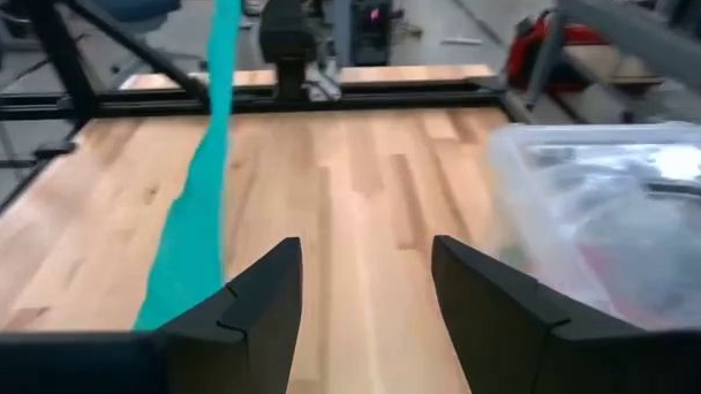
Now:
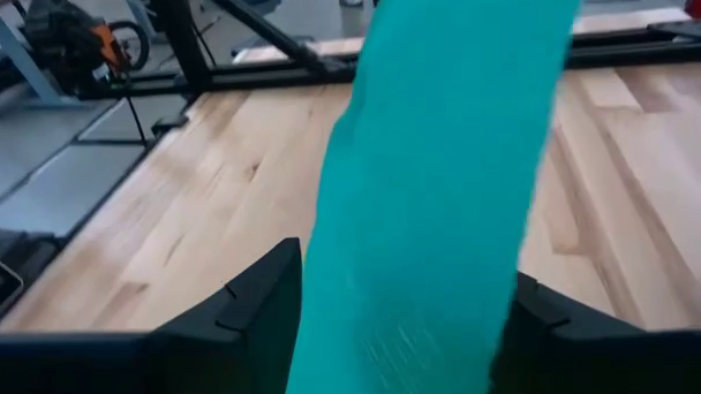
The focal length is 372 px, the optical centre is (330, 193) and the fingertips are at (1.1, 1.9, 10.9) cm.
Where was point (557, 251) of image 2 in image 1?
[398, 247]
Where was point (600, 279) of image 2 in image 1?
[426, 267]
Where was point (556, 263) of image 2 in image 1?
[397, 256]
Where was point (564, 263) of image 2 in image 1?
[402, 256]
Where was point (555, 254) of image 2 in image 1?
[396, 249]
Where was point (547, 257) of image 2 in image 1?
[391, 252]
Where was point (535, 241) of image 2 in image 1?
[383, 240]
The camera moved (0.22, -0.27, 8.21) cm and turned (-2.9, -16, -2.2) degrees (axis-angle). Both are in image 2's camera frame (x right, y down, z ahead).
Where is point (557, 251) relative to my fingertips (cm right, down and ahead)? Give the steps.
Match in image 1: (398, 247)
Lens distortion: too large to triangulate
Depth ≈ 30.6 cm
Right of the camera ≈ 18.9 cm
Down from the camera ≈ 4.9 cm
Offset = (right, down, depth) - fingertips = (18.9, 4.9, 30.6) - (1.1, 1.9, 10.9) = (17.8, 3.0, 19.7) cm
Is that point where the fingertips would close? no
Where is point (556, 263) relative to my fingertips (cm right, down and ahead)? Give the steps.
Match in image 1: (397, 256)
Lens distortion: small
Corrected for the turn = (397, 256) rotated by (2.9, 16, 2.2) degrees = (510, 247)
Disparity in x = 510 - 556 = -46 px
Pixels from centre = 510 - 330 = 180 px
Depth = (focal length · move right - pixels from centre · move ahead) / disparity = (372 · 0.22 - 180 · 8.21) / (-46) = (81.84 - 1477.8) / (-46) = -1395.96 / (-46) = 30.3 cm
Right of the camera ≈ 18.5 cm
Down from the camera ≈ 5.8 cm
Offset = (right, down, depth) - fingertips = (18.5, 5.8, 30.3) - (1.1, 1.9, 10.9) = (17.4, 3.9, 19.4) cm
Is that point where the fingertips would close? no
